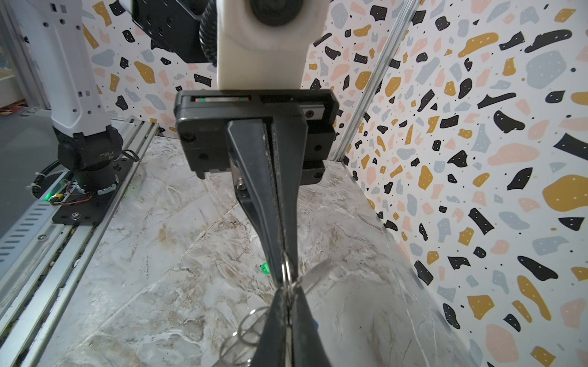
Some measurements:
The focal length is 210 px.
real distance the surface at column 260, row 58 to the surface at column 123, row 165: 59.0 cm
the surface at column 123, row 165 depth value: 52.8 cm
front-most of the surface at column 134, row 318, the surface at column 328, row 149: The surface at column 328, row 149
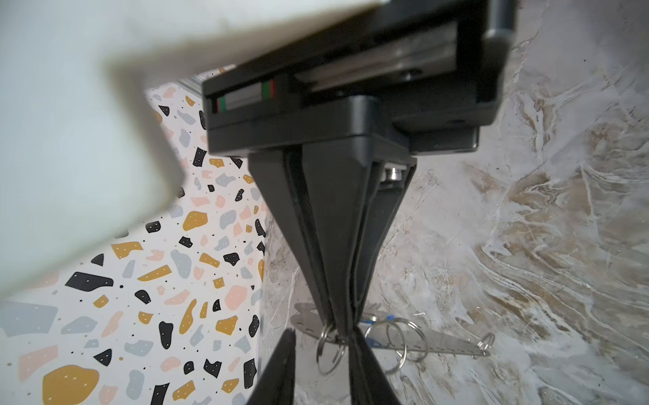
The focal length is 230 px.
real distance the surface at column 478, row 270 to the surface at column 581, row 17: 32.8 cm
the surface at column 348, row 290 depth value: 8.6 cm
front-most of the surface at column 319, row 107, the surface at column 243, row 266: The surface at column 319, row 107
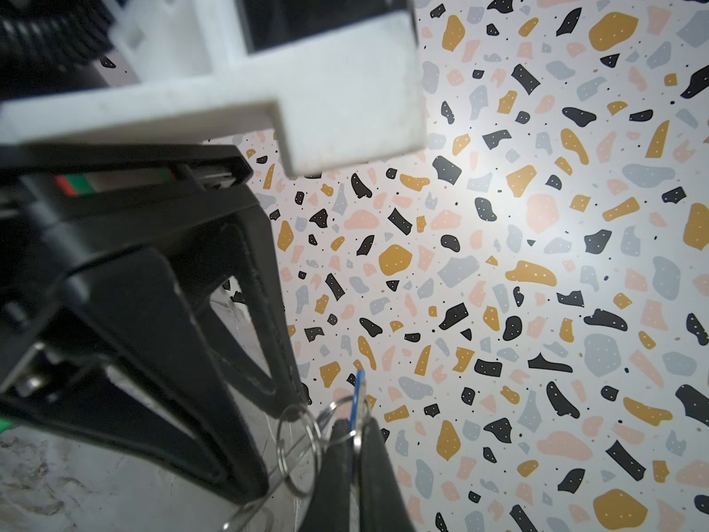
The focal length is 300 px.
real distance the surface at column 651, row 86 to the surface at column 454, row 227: 35.6 cm
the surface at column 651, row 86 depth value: 46.7 cm
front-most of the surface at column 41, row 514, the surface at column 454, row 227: The surface at column 41, row 514
